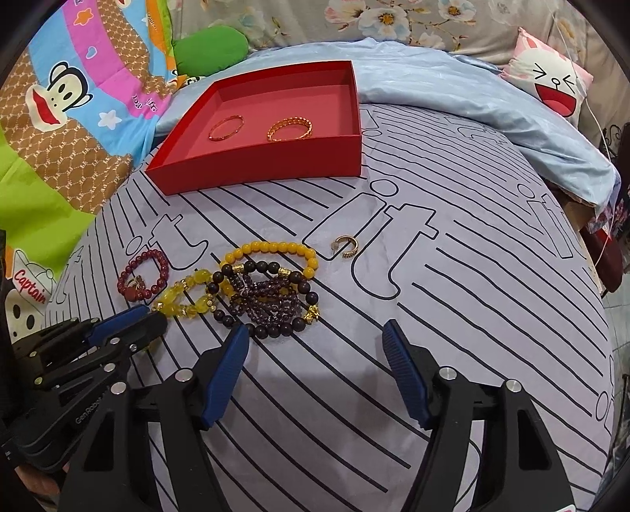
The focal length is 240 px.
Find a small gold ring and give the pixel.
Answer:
[347,245]

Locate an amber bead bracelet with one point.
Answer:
[272,249]

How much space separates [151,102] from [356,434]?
745mm

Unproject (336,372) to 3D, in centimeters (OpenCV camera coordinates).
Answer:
(1.1, 6.0, 12.8)

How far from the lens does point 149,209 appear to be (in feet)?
0.80

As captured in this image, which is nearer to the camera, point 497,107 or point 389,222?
point 389,222

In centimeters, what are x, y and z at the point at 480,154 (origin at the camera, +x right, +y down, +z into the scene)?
(20.7, -14.0, 23.3)

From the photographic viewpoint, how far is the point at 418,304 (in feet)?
0.47

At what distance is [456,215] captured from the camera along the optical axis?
0.18 m

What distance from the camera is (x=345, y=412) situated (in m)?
0.11

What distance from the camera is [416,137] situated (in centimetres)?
25.9

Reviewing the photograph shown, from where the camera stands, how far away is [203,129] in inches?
12.39

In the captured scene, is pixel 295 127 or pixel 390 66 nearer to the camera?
pixel 295 127

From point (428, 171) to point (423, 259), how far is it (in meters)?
0.11

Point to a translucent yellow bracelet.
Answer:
(184,295)

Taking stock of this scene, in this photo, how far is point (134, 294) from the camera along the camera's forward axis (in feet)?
0.53

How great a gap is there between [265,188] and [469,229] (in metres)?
0.19

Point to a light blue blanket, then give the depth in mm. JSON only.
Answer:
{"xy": [491, 102], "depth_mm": 291}

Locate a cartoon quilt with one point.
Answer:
(71, 110)

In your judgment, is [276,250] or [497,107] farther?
[497,107]

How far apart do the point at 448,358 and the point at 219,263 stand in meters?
0.17

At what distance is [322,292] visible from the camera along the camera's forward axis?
0.515 feet

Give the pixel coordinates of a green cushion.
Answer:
(212,47)
